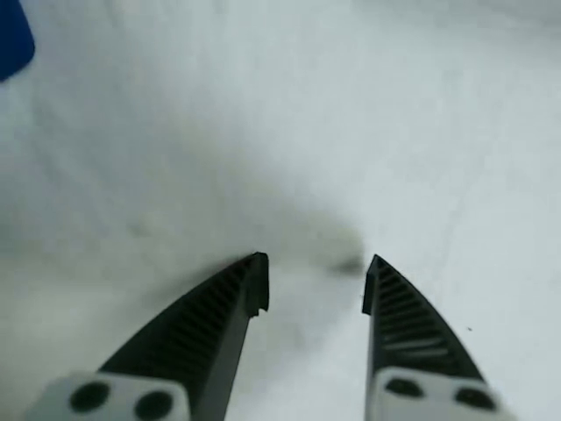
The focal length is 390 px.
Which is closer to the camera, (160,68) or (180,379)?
(180,379)

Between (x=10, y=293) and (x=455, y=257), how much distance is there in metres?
0.142

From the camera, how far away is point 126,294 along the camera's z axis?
0.125 metres

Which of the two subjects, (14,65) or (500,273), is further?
(500,273)

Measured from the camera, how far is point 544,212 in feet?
0.439

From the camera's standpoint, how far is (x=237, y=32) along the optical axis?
116 mm

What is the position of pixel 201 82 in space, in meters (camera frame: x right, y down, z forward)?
(-0.026, -0.038, 0.117)

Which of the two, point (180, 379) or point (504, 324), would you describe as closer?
point (180, 379)

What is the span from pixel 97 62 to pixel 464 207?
121mm

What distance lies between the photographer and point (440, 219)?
131 millimetres

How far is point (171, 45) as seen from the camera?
0.375ft

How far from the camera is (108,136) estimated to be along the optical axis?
4.60 inches

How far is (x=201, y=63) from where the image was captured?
0.116m

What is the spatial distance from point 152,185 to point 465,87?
0.335ft

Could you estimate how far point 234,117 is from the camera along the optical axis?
119 millimetres

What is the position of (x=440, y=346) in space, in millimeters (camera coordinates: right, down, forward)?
(34, 30, 89)

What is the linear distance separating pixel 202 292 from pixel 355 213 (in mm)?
54

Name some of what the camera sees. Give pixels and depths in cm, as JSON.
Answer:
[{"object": "blue shirt", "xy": [14, 39], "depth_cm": 10.4}]
